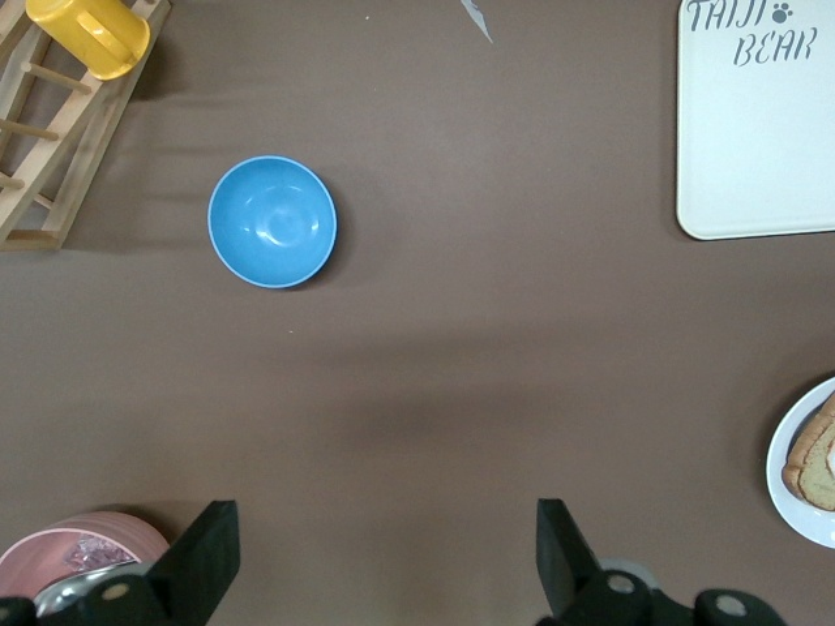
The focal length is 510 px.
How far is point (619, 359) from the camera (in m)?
0.585
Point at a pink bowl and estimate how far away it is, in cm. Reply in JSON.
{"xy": [33, 564], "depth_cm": 59.8}
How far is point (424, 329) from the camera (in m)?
0.586
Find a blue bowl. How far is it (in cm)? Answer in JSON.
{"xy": [270, 208], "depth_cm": 55.4}
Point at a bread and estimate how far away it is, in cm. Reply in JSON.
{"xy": [806, 472], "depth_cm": 56.4}
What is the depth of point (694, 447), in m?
0.600
